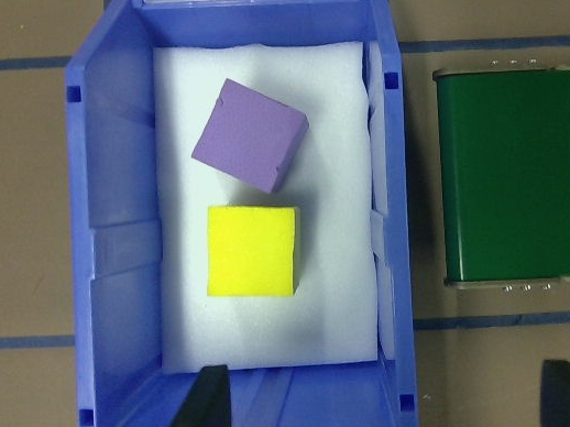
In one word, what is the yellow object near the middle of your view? Block
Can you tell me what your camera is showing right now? I see a blue bin lined with white foam holding a purple block and a yellow block, with a green box-like object to its right.
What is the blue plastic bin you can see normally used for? It is used for holding, storing or carrying things.
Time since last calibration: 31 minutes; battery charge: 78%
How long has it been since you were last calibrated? 31 minutes
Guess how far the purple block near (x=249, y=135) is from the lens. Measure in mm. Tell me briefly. About 353 mm from the camera.
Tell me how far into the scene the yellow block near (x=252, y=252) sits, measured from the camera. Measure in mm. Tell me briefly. Depth: 348 mm.
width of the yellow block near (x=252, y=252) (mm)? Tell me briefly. The yellow block near (x=252, y=252): about 61 mm.
